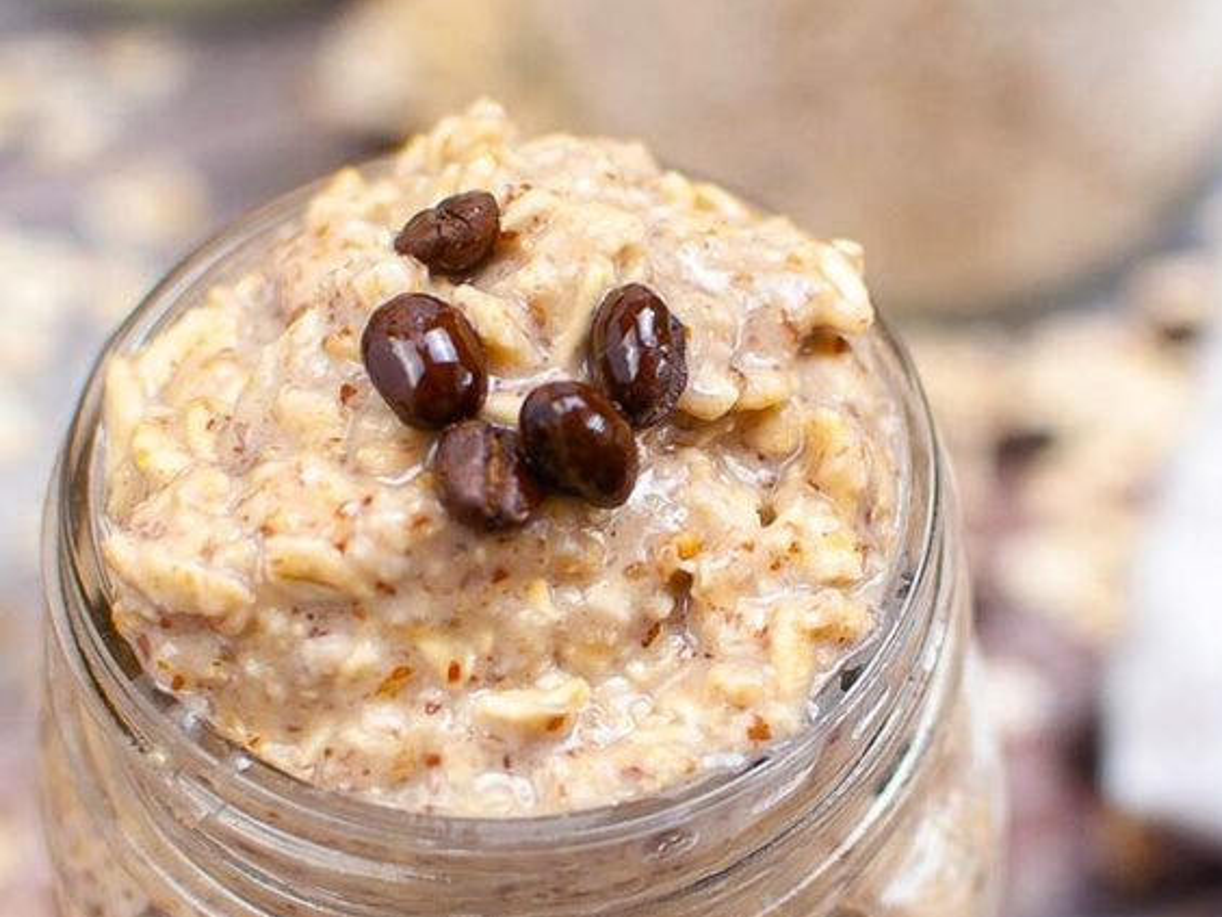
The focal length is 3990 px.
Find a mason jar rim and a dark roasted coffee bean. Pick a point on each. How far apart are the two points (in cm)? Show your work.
Mason jar rim: at (438, 833), depth ≈ 30.7 cm
Dark roasted coffee bean: at (638, 352), depth ≈ 31.2 cm
Offset in the image plane ≈ 4.0 cm
Depth offset = 31.2 - 30.7 = 0.5 cm
Straight-line distance = sqrt(offset in the image plane^2 + depth offset^2) = sqrt(4.0^2 + 0.5^2) = 4.0 cm
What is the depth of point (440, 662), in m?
0.31
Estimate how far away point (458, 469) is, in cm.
30.9
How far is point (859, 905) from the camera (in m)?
0.34
